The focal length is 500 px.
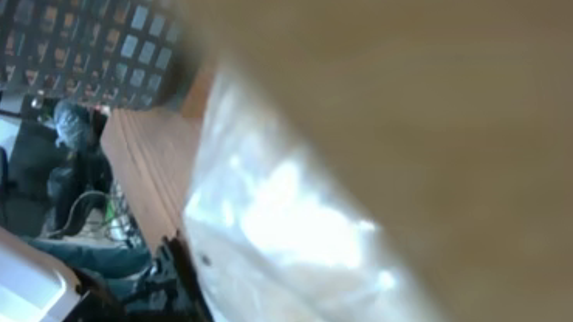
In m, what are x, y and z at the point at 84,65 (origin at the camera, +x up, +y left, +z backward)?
(0.113, 0.239, -0.624)

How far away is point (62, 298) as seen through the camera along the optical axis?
43.0 centimetres

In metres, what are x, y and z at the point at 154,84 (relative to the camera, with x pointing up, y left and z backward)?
(0.100, 0.173, -0.682)

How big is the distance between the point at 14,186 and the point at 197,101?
355.1cm

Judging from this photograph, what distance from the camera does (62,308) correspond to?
42.9 centimetres

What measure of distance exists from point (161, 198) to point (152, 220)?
3.5 cm

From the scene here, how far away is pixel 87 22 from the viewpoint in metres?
0.598

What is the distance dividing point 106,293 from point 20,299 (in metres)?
0.072

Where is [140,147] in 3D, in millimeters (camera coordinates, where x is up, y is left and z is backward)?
(20, 228, -808)

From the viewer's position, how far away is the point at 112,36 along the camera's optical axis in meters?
0.620

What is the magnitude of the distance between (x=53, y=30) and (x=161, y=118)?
21.2 centimetres

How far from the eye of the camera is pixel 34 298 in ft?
1.372

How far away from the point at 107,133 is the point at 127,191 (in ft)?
0.623

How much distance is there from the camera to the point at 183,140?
2.271 ft

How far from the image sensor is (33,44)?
580 mm

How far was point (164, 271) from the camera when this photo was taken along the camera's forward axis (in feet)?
1.923

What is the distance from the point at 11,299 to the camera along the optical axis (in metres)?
0.410
